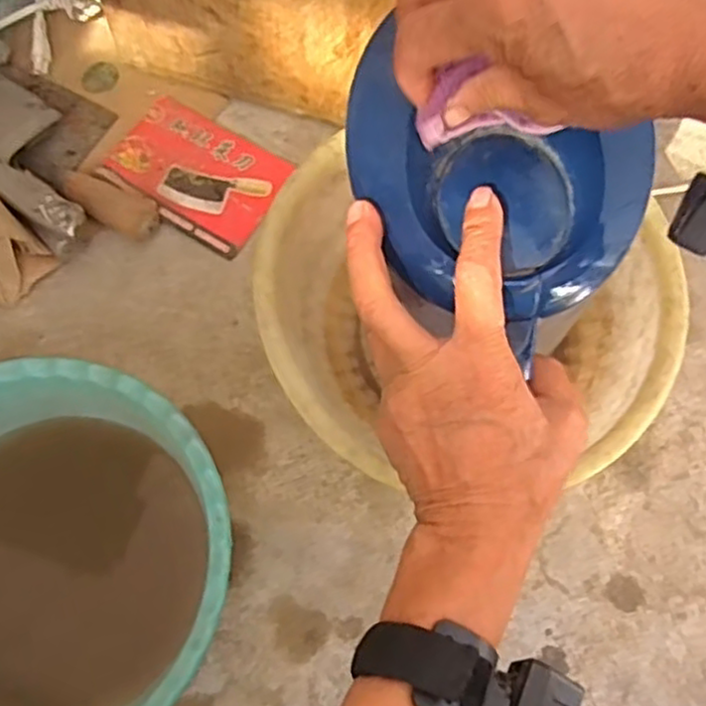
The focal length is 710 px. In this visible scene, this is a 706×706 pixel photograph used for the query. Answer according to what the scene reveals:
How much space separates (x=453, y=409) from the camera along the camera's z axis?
304mm

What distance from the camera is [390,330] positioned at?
30.9 centimetres

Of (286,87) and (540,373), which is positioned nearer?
(540,373)

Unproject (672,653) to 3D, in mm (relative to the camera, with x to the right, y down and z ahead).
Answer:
(230, 216, 488)

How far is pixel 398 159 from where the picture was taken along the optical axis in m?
0.337

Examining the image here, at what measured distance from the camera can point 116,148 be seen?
0.653 meters

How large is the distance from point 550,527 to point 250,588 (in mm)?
231

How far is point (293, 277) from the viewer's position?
52.1 centimetres

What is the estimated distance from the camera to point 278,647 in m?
0.508

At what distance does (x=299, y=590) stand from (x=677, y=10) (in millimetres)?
430

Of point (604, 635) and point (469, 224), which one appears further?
point (604, 635)

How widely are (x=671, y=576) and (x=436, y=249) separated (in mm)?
343

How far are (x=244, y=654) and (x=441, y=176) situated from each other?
0.368 m

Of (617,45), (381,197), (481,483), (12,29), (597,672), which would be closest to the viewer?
(617,45)

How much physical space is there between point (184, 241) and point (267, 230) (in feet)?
0.472

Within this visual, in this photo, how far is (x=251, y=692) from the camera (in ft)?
1.636

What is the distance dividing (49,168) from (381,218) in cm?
43.1

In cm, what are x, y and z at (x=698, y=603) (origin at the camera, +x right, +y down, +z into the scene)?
(25.3, 18.3, 49.8)

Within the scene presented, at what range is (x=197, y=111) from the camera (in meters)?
0.665

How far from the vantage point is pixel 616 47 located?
25.7 centimetres

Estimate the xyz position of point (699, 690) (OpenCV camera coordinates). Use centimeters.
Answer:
(24.6, 23.9, 47.9)

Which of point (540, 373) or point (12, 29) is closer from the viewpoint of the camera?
point (540, 373)

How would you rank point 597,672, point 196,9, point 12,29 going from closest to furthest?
point 597,672 < point 196,9 < point 12,29
